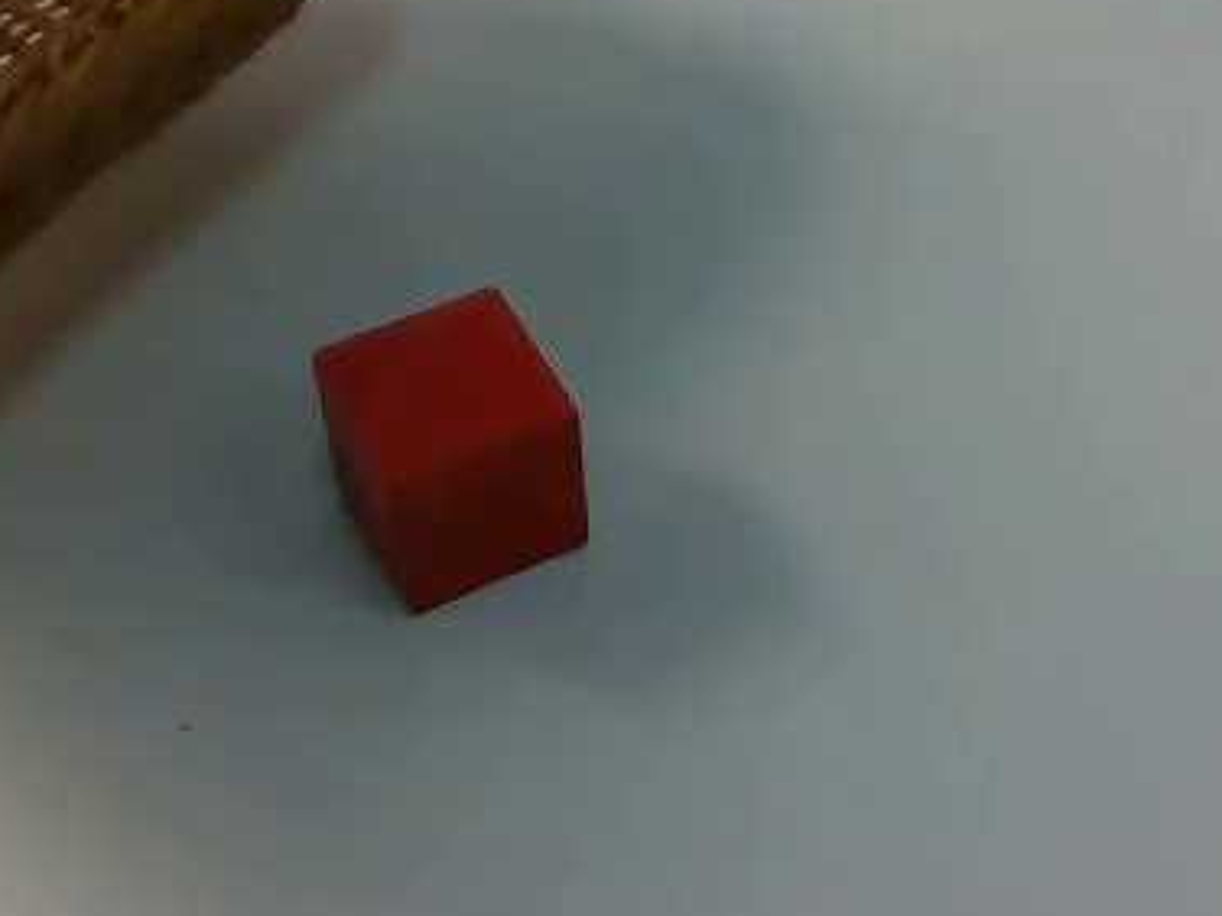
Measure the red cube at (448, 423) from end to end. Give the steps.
Real size ≈ 6.7 cm
Opposite edges: (406, 318), (507, 572)
Apparent size = sqrt((507 - 406)^2 + (572 - 318)^2) = 273 px
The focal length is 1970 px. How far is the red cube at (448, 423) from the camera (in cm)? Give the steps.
Distance from the camera = focal length * real size / apparent size = 1970 * 6.7 / 273 = 48.3 cm
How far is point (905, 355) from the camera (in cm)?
55.1
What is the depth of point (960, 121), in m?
0.621
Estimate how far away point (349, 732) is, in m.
0.467
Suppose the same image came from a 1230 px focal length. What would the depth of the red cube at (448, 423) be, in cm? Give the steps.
Distance from the camera = focal length * real size / apparent size = 1230 * 6.7 / 273 = 30.2 cm
